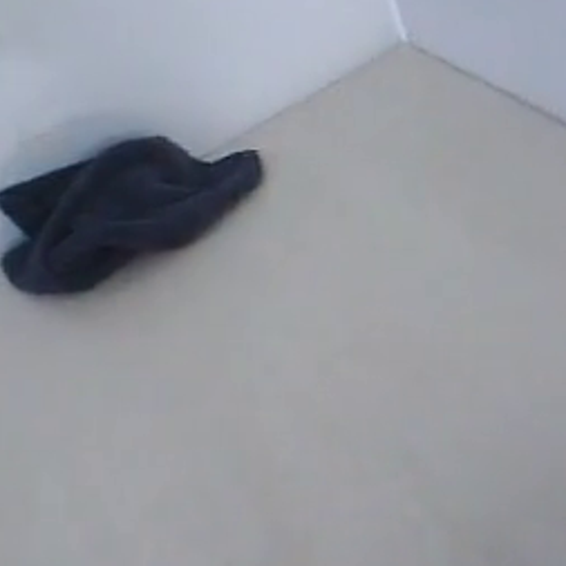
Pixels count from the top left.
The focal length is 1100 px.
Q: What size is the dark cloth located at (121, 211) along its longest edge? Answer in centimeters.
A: Maybe 21.4 cm.
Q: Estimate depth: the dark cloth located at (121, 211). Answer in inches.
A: Maybe 31.5 in.
